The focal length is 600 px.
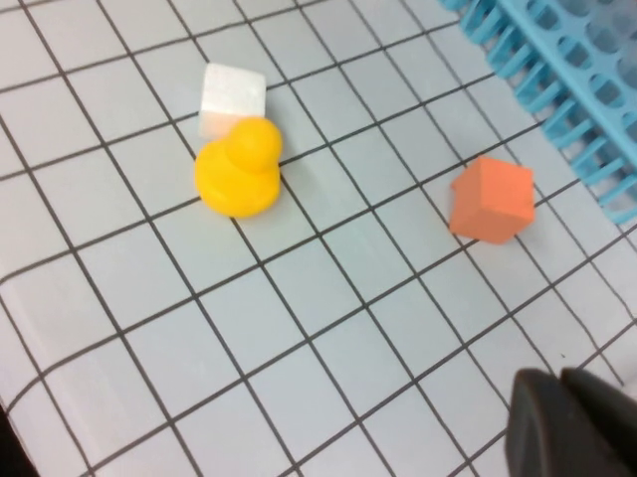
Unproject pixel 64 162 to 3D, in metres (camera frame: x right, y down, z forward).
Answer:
(-0.127, -0.043, 0.313)

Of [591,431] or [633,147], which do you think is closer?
[591,431]

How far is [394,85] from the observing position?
399 mm

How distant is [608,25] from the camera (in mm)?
416

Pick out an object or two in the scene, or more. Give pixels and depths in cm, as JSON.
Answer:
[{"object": "white block", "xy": [232, 95], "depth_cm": 32.7}, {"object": "orange cube", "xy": [492, 198], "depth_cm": 34.0}, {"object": "yellow duck", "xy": [239, 169], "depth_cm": 31.3}]

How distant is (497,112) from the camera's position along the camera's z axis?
41.7 cm

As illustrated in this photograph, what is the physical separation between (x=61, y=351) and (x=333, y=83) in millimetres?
226

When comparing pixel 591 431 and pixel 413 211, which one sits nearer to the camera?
pixel 591 431

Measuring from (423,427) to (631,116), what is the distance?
24.1cm

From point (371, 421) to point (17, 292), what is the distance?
18.3 cm

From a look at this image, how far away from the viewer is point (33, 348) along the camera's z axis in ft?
0.909

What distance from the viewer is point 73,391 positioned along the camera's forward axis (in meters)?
0.274

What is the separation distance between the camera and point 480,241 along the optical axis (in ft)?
1.206

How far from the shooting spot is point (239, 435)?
0.943ft

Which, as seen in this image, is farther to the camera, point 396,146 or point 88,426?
point 396,146

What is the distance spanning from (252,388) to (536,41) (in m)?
0.278

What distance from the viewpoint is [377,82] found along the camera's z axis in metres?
0.396

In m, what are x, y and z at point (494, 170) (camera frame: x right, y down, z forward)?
(0.106, -0.043, 0.350)
